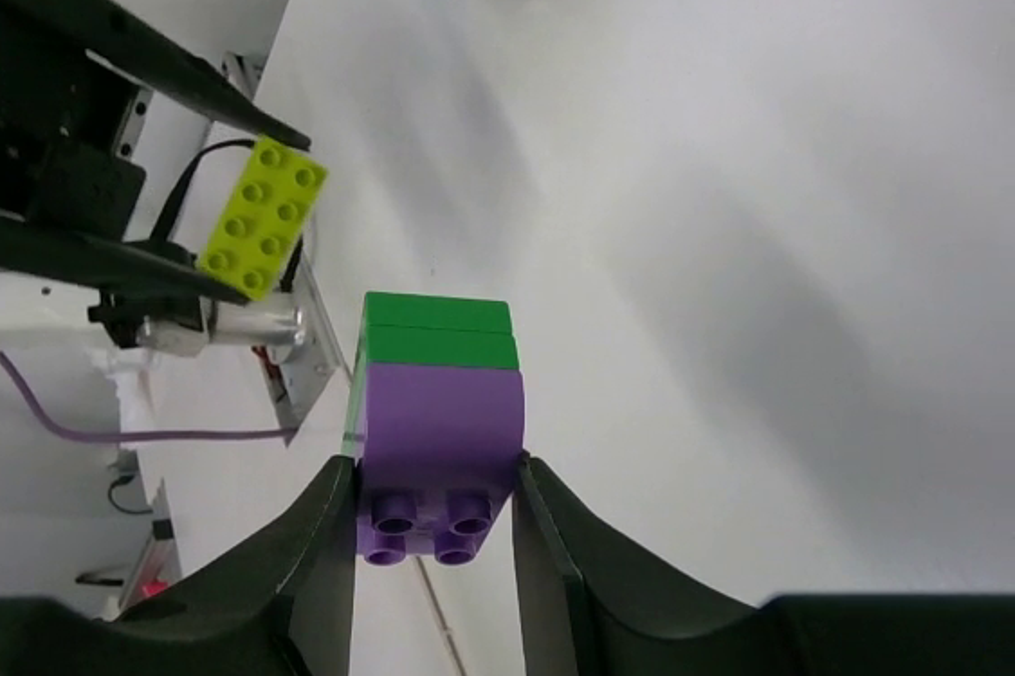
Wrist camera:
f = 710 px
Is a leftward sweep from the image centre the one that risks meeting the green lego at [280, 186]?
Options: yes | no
yes
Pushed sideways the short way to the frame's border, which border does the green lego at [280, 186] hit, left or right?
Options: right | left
left
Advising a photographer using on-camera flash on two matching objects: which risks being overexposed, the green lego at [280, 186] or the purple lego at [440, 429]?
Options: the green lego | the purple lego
the purple lego
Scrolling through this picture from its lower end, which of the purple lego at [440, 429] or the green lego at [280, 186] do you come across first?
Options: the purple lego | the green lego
the purple lego
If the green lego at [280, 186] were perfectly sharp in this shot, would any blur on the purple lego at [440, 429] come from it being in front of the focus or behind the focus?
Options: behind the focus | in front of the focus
in front of the focus
